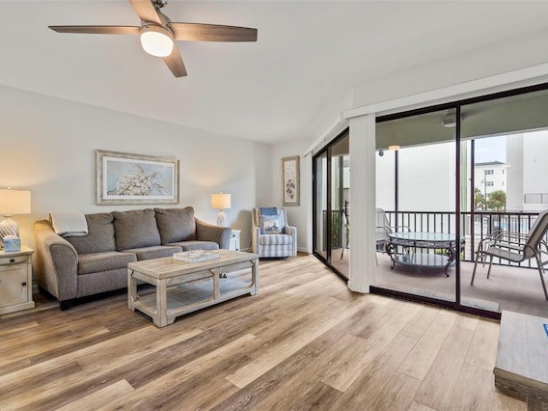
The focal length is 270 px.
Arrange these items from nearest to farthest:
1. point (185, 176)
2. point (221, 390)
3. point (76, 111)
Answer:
point (221, 390) → point (76, 111) → point (185, 176)

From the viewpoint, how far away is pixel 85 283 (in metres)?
2.85

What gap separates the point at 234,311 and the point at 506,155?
3681 millimetres

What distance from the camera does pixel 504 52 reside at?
7.90 feet

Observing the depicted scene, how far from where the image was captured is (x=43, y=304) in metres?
2.91

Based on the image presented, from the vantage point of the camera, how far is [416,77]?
2.85 metres

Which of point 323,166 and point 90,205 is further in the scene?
point 323,166

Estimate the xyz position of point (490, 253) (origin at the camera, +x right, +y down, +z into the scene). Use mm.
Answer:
(2603, 575, 3332)

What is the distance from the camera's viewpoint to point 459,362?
187 centimetres

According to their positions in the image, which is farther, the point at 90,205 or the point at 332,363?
the point at 90,205

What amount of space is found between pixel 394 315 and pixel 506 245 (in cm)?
182

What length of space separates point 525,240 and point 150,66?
449cm

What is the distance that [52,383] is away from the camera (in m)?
1.62

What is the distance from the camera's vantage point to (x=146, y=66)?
8.88ft

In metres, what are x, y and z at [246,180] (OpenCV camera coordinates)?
(-0.60, -0.53, 5.85)

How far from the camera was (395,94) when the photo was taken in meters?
2.98

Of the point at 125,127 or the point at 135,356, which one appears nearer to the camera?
the point at 135,356

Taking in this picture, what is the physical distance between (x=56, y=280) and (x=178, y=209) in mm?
2004

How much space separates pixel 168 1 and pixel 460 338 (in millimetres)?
3311

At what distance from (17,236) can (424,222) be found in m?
5.95

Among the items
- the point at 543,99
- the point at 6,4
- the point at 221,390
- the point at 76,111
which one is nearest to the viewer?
the point at 221,390

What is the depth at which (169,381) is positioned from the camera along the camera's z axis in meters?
1.65

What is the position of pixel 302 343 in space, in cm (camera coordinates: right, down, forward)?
(22, 106, 210)
